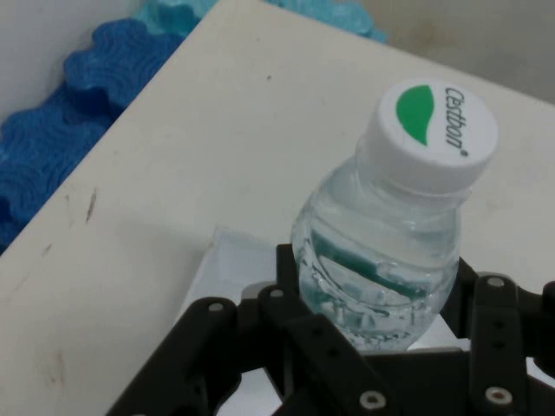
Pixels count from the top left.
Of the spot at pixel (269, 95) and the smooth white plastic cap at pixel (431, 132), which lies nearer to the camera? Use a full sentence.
Weighing the spot at pixel (269, 95) against the smooth white plastic cap at pixel (431, 132) for camera distance, the nearer is the smooth white plastic cap at pixel (431, 132).
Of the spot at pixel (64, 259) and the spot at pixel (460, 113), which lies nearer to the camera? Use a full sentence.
Weighing the spot at pixel (64, 259) against the spot at pixel (460, 113) for camera distance, the nearer is the spot at pixel (460, 113).
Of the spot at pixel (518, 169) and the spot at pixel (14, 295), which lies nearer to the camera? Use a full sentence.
Weighing the spot at pixel (518, 169) against the spot at pixel (14, 295) for camera distance, the nearer is the spot at pixel (14, 295).
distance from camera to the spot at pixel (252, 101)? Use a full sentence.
In camera coordinates, the spot at pixel (252, 101) has a depth of 490 mm.
